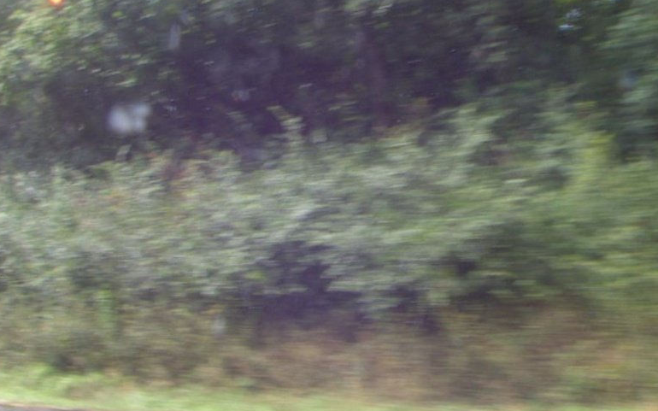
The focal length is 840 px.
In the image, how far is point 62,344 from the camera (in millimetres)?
15602

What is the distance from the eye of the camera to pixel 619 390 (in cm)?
1023

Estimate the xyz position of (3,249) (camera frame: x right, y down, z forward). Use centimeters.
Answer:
(-725, 96, 1873)

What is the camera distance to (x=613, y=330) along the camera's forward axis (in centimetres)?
1043

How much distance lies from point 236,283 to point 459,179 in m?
4.07

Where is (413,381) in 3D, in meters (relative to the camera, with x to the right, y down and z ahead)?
(1.19, 2.37, 11.59)

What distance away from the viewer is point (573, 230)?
39.4ft

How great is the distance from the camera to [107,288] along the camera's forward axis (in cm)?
1561

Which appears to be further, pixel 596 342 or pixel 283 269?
pixel 283 269

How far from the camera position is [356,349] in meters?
12.6

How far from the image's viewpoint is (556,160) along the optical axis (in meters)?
13.7

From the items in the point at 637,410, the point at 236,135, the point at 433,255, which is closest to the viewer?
the point at 637,410

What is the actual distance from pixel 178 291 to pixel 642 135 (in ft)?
25.9

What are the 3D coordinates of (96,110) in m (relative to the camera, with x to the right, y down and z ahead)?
(-6.21, -2.42, 22.79)

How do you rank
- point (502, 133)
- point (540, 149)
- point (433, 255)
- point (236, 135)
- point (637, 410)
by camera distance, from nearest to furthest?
point (637, 410)
point (433, 255)
point (540, 149)
point (502, 133)
point (236, 135)

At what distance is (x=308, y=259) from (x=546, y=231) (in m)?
4.05

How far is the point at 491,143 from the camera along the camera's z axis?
1545 centimetres

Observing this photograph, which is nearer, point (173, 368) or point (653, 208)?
point (653, 208)

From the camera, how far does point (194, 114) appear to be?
22378 millimetres

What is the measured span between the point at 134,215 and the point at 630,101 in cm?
916

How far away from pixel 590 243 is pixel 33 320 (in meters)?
10.7

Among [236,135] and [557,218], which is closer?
[557,218]

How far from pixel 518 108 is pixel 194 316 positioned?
6844 millimetres
